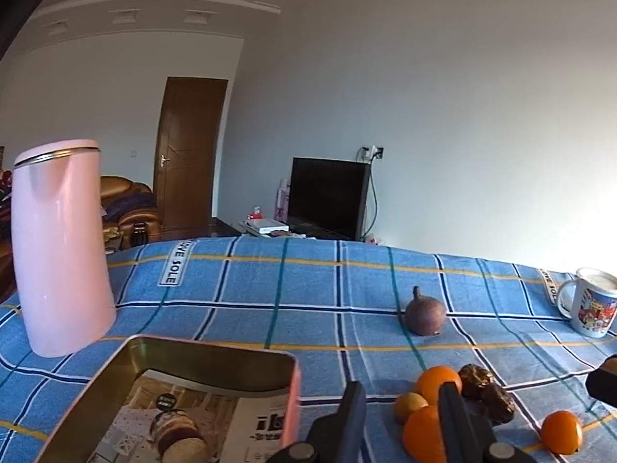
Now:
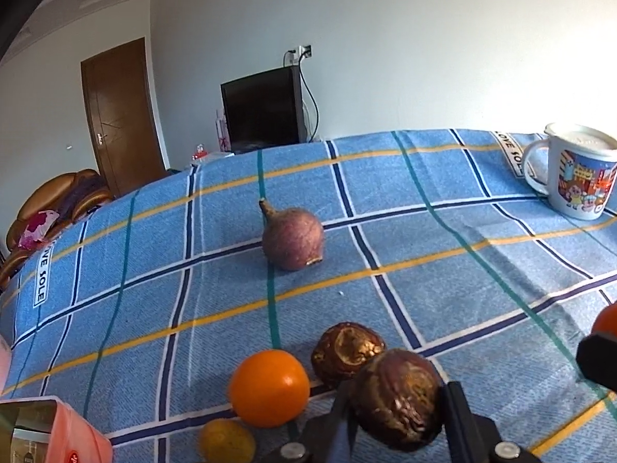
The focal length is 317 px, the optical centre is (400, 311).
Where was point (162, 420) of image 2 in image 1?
hidden
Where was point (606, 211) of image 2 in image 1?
[609, 332]
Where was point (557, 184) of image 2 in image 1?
[578, 312]
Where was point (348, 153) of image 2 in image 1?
[449, 268]
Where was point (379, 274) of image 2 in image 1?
[476, 348]
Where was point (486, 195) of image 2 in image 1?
[531, 314]
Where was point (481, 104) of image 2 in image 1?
[520, 236]
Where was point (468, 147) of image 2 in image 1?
[523, 279]
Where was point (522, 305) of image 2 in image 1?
[555, 376]
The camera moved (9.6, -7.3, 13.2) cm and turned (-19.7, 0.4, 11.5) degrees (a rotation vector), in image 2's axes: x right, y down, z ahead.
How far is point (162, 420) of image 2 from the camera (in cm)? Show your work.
Match in image 1: hidden, so can't triangulate
Estimated depth ~ 13.1 cm
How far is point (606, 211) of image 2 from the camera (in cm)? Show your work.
Match in image 1: (609, 332)
Lens distortion: too large to triangulate
Estimated depth ~ 32.3 cm
